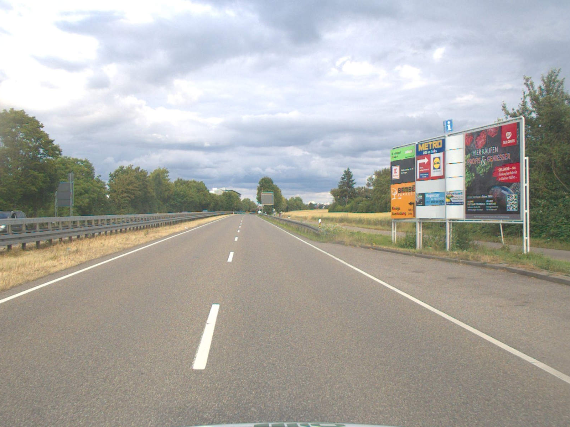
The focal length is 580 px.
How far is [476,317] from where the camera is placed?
872 centimetres

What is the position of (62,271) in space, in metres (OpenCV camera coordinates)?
(-5.45, 1.36, 13.94)

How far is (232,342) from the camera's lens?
271 inches

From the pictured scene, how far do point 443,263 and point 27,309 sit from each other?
11982mm

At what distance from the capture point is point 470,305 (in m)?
9.82

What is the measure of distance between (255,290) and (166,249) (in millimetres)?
11713

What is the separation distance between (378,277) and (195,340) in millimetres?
7568

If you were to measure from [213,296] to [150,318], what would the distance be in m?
2.19

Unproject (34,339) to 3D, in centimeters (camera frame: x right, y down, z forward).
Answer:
(-300, 144, 681)

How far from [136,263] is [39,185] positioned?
4095cm

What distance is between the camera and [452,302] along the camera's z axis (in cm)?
1010

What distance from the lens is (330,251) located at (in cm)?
2251

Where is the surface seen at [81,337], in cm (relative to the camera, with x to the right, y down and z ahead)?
(-249, 145, 697)

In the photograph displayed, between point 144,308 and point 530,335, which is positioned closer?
point 530,335

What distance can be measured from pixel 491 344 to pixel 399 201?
55.1ft

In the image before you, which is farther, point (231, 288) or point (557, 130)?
point (557, 130)

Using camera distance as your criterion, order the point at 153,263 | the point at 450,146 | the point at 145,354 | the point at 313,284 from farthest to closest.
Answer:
the point at 450,146, the point at 153,263, the point at 313,284, the point at 145,354

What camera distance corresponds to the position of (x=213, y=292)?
10903 millimetres

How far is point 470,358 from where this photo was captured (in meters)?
6.24

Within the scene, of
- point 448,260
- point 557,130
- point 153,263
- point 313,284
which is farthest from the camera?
point 557,130

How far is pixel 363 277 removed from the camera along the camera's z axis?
13830 millimetres

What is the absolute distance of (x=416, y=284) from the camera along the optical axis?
12.5 meters

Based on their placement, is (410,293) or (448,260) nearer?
(410,293)
